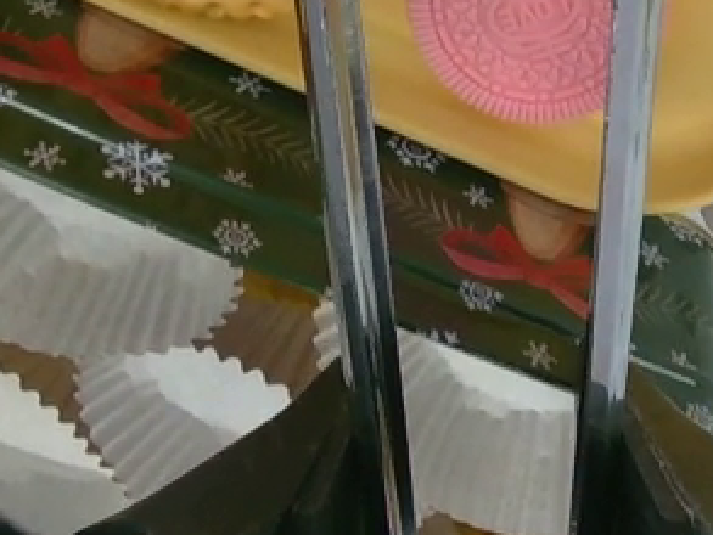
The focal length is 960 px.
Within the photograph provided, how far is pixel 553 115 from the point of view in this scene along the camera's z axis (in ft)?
0.554

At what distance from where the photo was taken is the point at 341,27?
92 millimetres

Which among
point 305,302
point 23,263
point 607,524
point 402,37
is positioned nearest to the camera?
point 607,524

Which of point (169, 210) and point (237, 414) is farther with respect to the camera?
point (237, 414)

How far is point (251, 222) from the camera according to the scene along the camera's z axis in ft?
0.498

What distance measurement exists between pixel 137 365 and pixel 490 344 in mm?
97

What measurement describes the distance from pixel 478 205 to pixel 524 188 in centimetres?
1.2

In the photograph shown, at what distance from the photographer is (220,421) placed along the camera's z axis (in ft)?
0.731

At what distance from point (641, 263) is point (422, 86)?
0.052 metres

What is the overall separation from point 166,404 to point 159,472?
0.075ft

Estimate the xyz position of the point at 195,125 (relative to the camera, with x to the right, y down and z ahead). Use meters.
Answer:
(-0.026, -0.023, 0.162)

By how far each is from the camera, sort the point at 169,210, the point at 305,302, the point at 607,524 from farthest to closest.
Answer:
1. the point at 305,302
2. the point at 169,210
3. the point at 607,524

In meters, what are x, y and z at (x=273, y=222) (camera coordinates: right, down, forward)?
(-0.013, -0.007, 0.153)

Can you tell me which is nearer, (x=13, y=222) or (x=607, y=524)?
(x=607, y=524)

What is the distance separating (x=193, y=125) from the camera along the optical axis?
0.161 metres

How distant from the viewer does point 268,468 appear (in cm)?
9.4

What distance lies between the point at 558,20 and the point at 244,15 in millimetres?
54

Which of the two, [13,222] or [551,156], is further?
[13,222]

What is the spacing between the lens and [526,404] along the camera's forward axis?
215mm

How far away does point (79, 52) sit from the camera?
164 mm

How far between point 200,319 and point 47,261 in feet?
0.140

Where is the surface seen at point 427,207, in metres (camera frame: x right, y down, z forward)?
(0.012, -0.010, 0.167)

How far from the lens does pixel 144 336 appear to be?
206mm
